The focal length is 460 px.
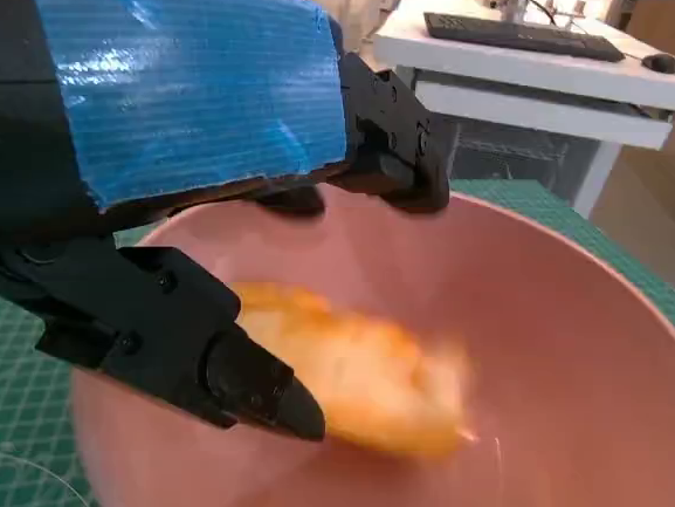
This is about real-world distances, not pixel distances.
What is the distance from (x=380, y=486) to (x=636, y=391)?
106mm

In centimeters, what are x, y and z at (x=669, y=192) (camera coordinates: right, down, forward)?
(163.1, -29.8, 218.8)

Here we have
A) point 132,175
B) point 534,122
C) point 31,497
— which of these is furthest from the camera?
point 534,122

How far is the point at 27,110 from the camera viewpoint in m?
0.051

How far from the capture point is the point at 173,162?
0.063m

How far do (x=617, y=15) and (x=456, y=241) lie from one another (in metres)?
3.701

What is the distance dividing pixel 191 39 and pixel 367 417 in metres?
0.141

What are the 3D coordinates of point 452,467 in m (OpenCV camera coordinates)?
(0.050, 0.093, 0.199)

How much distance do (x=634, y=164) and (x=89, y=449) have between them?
2893 mm

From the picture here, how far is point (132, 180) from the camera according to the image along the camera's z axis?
59mm

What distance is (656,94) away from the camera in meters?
0.831

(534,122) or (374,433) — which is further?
(534,122)

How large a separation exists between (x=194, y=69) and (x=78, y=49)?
0.014 m

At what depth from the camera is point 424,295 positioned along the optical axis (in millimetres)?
236

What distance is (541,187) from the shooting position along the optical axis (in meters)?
0.485

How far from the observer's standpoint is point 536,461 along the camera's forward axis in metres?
0.185

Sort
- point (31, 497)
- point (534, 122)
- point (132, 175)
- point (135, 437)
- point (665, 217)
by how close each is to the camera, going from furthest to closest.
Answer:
point (665, 217) → point (534, 122) → point (31, 497) → point (135, 437) → point (132, 175)

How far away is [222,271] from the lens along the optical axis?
7.88 inches

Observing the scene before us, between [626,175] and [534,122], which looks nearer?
[534,122]

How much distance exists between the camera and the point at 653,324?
0.535 feet

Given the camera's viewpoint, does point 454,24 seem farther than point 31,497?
Yes

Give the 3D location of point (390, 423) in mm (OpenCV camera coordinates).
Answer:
(19, 62, 169)

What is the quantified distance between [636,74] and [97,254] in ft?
3.393
